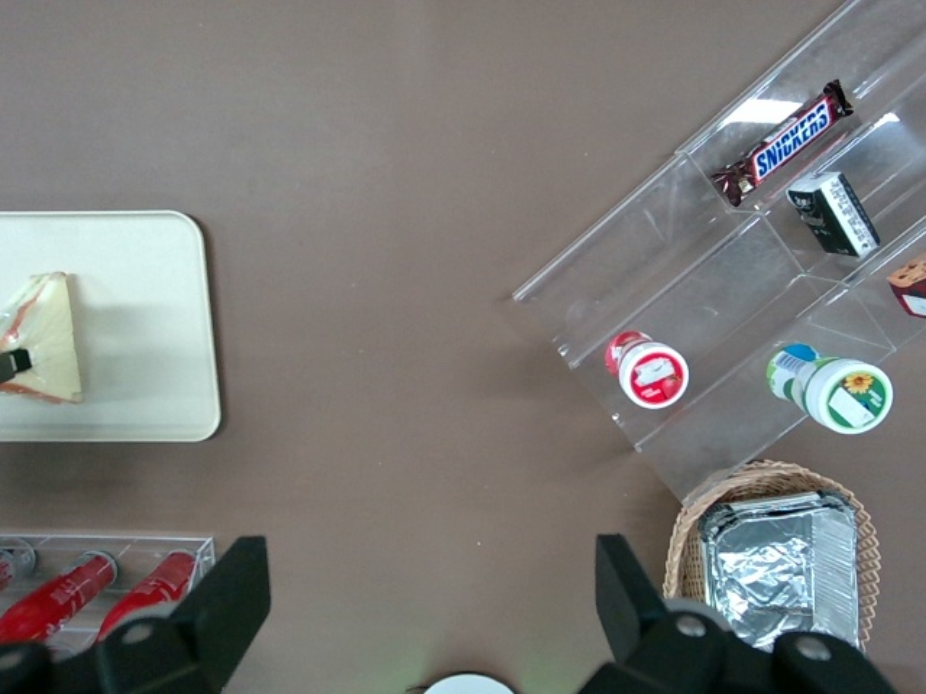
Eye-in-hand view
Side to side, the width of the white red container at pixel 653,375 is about 5 cm.
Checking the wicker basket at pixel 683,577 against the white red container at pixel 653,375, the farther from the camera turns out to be the wicker basket.
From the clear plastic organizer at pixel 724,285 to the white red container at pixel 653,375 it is 24 cm.
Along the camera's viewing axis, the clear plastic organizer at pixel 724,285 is 61 cm out.
